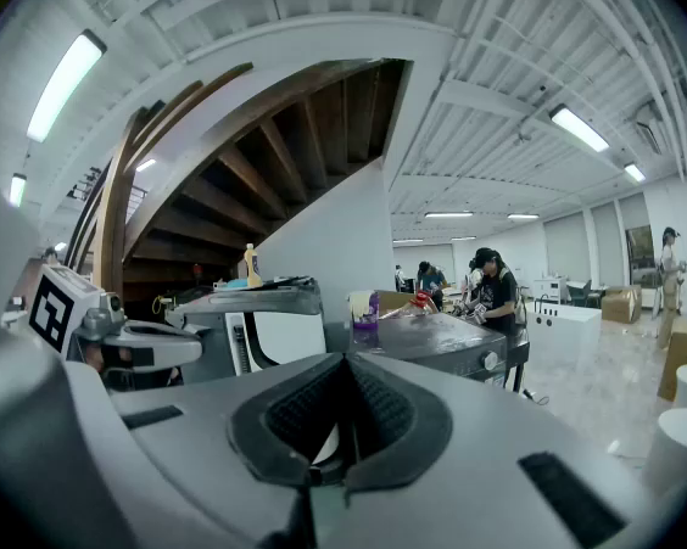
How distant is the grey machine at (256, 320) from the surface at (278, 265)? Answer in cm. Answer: Roughly 136.4 centimeters.
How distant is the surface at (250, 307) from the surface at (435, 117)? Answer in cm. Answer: Roughly 223.1 centimeters.
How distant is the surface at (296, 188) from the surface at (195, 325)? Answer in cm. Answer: Roughly 134.4 centimeters.
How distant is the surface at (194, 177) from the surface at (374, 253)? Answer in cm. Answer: Roughly 175.8 centimeters.
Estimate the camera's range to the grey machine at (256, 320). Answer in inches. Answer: The depth is 25.6 inches.
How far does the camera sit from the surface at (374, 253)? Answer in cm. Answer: That's 204.9 centimeters.
